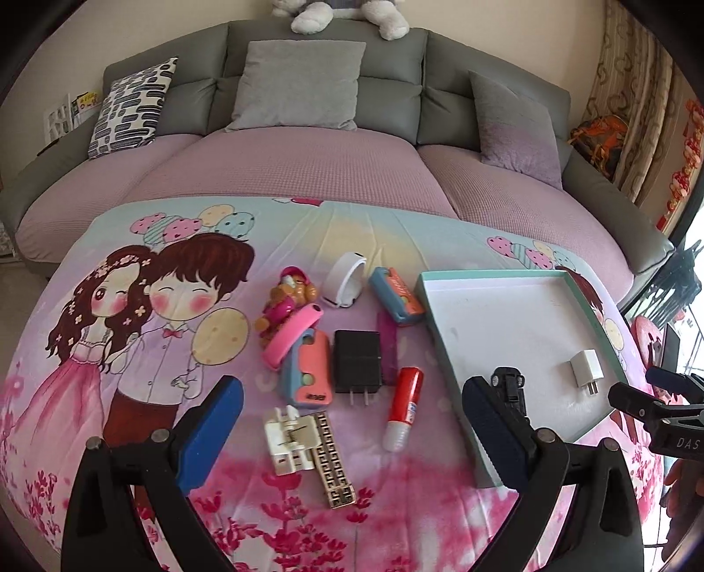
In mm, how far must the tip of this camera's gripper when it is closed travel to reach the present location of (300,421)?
69

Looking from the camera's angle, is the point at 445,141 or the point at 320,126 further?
the point at 445,141

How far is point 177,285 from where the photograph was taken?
0.268 m

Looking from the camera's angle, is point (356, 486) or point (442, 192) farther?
point (442, 192)

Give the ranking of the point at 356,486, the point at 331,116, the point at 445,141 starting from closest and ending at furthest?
the point at 356,486 → the point at 331,116 → the point at 445,141

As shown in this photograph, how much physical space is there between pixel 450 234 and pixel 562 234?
0.395 metres

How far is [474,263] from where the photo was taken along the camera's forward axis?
35.9cm

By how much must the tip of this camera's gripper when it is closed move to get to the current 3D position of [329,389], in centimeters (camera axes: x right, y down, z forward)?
(-1.7, 3.7, 8.4)

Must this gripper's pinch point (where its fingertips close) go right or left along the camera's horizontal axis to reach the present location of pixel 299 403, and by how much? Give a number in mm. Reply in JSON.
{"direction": "left", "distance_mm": 40}

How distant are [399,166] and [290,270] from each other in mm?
456

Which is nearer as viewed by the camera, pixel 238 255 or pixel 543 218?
pixel 238 255

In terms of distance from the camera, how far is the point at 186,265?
0.945 feet

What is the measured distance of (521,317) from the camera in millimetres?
302

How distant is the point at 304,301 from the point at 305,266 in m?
0.071

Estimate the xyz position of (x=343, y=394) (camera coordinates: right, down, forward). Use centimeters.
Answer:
(-0.6, 8.1, 22.8)

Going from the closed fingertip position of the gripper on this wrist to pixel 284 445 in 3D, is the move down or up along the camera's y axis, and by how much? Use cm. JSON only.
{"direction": "down", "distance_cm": 5.9}

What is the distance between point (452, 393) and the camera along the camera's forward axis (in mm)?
226

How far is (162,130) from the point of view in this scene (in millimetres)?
695

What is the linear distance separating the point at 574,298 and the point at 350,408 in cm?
39.0

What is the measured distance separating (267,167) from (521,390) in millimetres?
571

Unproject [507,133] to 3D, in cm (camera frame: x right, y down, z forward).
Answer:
(52.9, -57.3, 66.4)

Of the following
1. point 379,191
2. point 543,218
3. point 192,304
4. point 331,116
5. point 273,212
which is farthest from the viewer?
point 331,116

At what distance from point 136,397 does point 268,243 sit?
241 millimetres

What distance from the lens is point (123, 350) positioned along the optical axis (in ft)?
0.690

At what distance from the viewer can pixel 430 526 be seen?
0.502 ft

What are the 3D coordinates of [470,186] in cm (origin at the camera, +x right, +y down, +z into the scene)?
(29.7, -28.9, 58.0)

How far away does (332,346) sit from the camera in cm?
25.5
